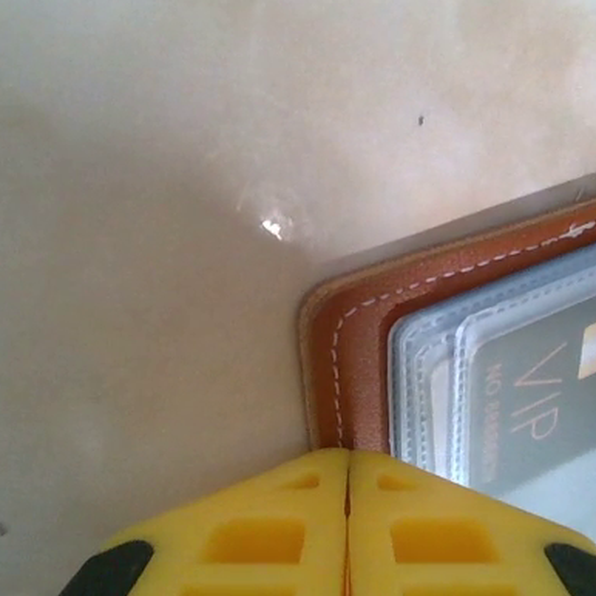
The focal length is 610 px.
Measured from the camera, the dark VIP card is 9.9 centimeters away.
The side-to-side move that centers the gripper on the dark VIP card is 3.6 centimeters right.
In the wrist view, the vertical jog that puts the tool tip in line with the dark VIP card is 1.0 centimeters up.
